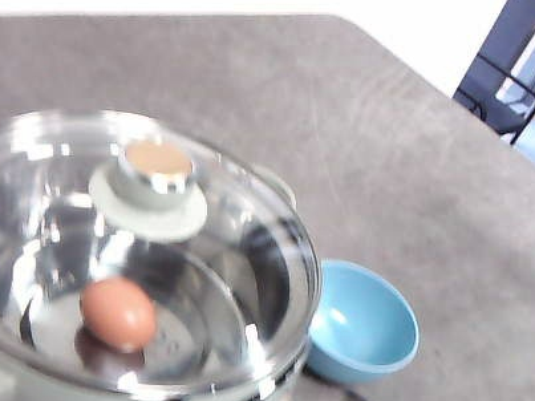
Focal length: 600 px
Should the camera swing left or right to bring the lid toward the centre of the view? Left.
To hold on to the lid for as long as possible while panning, which way should the camera go, right or left? Left.
Compared with the lid, does the egg near (117,310) have more room between it and the photo's bottom edge? No.
